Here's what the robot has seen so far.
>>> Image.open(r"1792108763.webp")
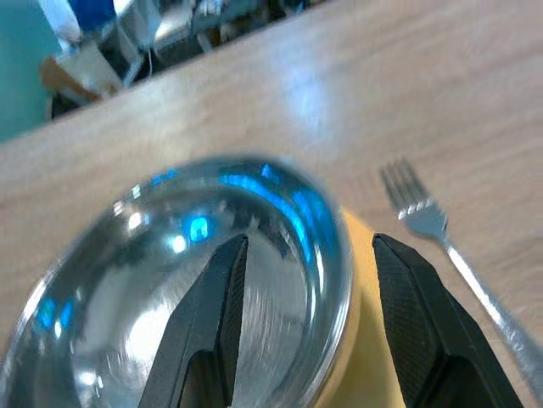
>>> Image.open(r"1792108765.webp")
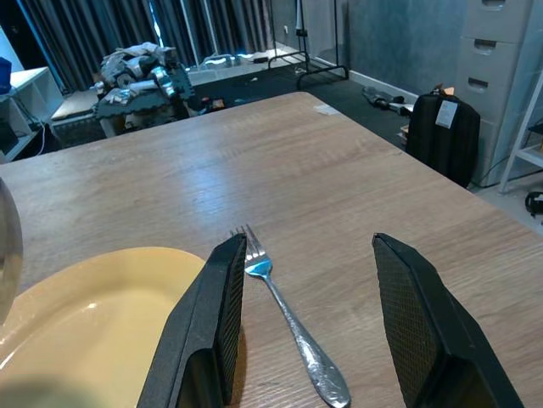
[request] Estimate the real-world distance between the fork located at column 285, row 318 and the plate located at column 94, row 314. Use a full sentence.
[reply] Measured point to point, the fork located at column 285, row 318 and the plate located at column 94, row 314 are 14.8 cm apart.
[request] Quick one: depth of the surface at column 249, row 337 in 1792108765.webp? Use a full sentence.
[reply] The surface at column 249, row 337 in 1792108765.webp is at a depth of 23.0 cm.
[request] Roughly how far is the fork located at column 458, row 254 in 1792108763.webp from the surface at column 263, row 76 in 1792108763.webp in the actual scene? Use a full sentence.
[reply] From the fork located at column 458, row 254 in 1792108763.webp to the surface at column 263, row 76 in 1792108763.webp it is 32.3 cm.
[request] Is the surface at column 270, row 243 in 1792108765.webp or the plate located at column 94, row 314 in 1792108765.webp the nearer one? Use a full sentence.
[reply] The surface at column 270, row 243 in 1792108765.webp and the plate located at column 94, row 314 in 1792108765.webp differ in depth, and the closer of them is the plate located at column 94, row 314 in 1792108765.webp.
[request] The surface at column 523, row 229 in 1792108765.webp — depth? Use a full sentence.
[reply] The surface at column 523, row 229 in 1792108765.webp sits 27.5 cm from the camera.
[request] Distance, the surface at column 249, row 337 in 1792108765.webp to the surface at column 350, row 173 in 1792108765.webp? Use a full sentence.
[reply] A straight line from the surface at column 249, row 337 in 1792108765.webp to the surface at column 350, row 173 in 1792108765.webp would be 23.1 cm long.
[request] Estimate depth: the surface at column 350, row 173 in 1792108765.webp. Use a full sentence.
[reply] The surface at column 350, row 173 in 1792108765.webp appears at a camera distance of 39.5 cm.
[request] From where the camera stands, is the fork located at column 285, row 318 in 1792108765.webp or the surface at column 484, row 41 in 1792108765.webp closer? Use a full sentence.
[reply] Of the fork located at column 285, row 318 in 1792108765.webp and the surface at column 484, row 41 in 1792108765.webp, nearest the camera position is the fork located at column 285, row 318 in 1792108765.webp.
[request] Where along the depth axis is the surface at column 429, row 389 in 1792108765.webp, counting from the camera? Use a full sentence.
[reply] The distance between the camera and the surface at column 429, row 389 in 1792108765.webp comes out to 7.2 cm.
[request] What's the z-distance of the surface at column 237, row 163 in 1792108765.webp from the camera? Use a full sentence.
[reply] The distance between the lens and the surface at column 237, row 163 in 1792108765.webp is 46.2 cm.
